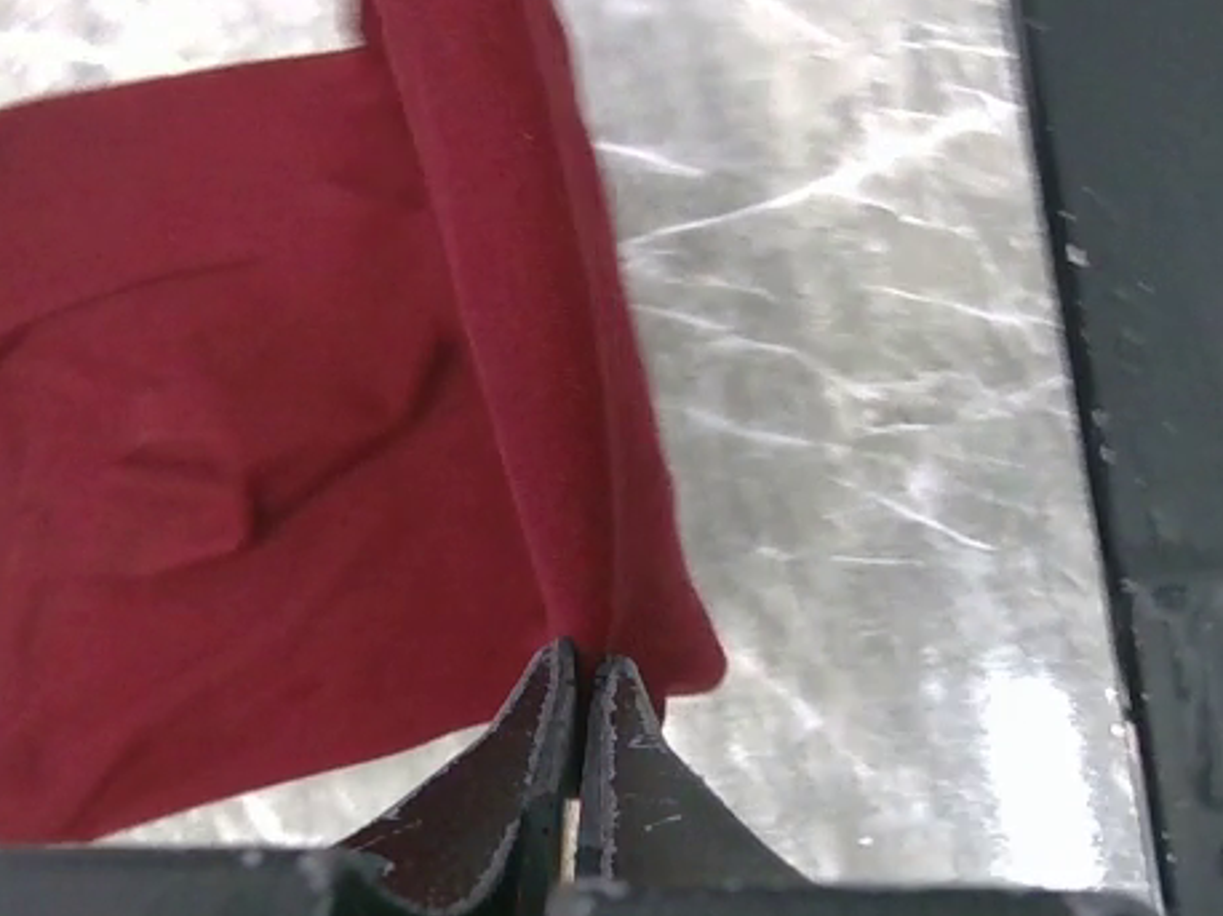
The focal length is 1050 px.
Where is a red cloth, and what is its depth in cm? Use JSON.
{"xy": [268, 335], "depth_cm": 36.1}
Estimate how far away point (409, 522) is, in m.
0.348
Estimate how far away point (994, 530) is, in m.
0.323
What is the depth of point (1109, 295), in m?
0.322
